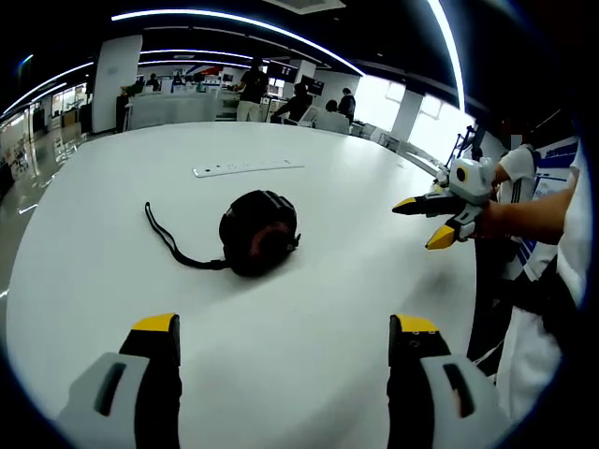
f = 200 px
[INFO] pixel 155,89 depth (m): 3.06
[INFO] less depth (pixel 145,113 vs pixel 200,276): pixel 200,276
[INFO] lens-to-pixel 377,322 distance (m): 0.20
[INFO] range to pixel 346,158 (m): 0.76
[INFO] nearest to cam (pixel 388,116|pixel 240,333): pixel 240,333
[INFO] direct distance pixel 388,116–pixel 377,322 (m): 6.16
